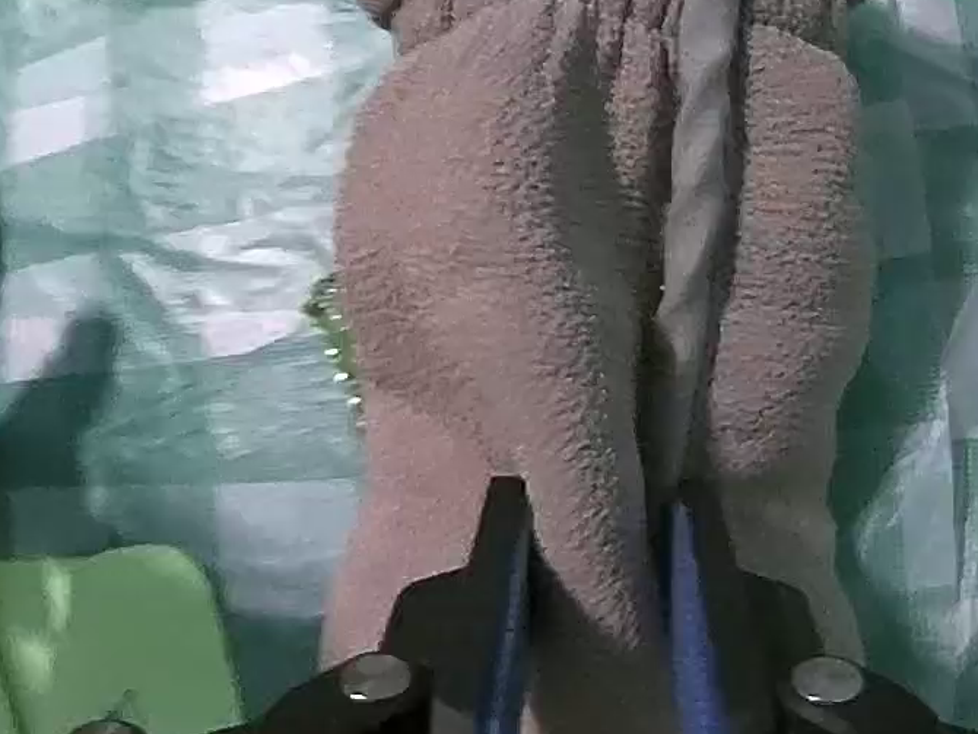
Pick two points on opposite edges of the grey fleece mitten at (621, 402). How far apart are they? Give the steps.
Actual size ≈ 7.0 cm
Edges: (361, 383), (837, 418)
Size in pixels = √((837 - 361)² + (418 - 383)²) = 477 px
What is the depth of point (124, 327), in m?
0.19
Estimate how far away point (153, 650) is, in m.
0.18
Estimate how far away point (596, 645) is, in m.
0.11
